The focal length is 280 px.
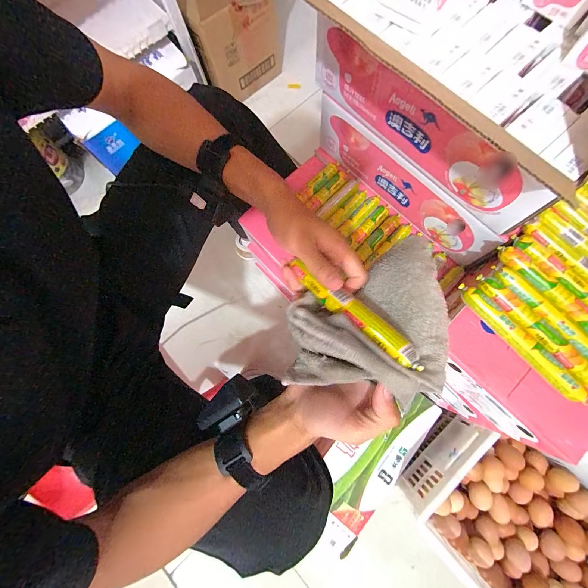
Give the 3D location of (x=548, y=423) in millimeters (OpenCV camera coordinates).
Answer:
(296, 150, 319)

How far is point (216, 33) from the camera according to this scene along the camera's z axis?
0.795 metres

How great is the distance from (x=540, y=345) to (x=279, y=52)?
117.2 cm

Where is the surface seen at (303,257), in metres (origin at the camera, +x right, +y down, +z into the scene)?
(0.010, -0.037, 0.279)

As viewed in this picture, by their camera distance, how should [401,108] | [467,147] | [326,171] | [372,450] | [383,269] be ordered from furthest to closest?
[372,450]
[326,171]
[401,108]
[467,147]
[383,269]

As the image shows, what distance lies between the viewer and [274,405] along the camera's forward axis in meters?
0.295

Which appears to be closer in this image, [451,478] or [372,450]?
[451,478]

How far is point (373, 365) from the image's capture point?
22.0cm

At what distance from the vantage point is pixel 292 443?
0.267m

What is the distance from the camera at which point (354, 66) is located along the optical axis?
0.352 m

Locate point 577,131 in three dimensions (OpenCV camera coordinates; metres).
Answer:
(0.284, -0.163, 0.273)

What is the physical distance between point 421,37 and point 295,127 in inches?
31.48

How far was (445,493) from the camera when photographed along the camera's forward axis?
0.515 metres

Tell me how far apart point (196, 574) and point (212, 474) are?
756mm

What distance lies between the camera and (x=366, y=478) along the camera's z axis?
643 millimetres

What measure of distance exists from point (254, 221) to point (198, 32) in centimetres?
67.5

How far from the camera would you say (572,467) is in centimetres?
55.5

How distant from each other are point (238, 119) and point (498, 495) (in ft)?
2.976

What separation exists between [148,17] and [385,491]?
50.59 inches

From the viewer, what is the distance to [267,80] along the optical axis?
1.035 meters

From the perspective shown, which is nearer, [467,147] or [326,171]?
[467,147]

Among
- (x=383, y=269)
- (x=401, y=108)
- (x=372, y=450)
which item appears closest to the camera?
(x=383, y=269)

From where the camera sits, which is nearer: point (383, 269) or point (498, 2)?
point (383, 269)
